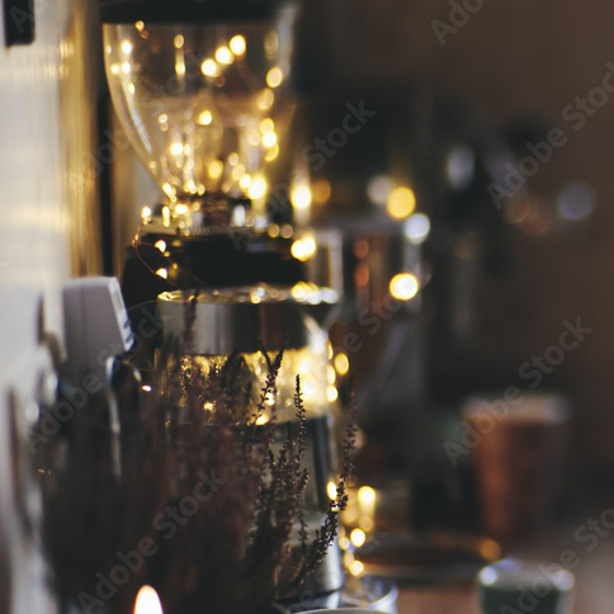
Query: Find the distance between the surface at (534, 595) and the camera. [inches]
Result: 66.9 inches
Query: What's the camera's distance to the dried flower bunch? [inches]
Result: 41.9 inches
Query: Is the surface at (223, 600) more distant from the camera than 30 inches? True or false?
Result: true
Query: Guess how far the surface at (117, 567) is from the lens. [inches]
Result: 40.7 inches
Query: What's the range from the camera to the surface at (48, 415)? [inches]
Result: 43.4 inches
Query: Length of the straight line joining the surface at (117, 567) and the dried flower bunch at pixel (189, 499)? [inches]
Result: 2.3 inches
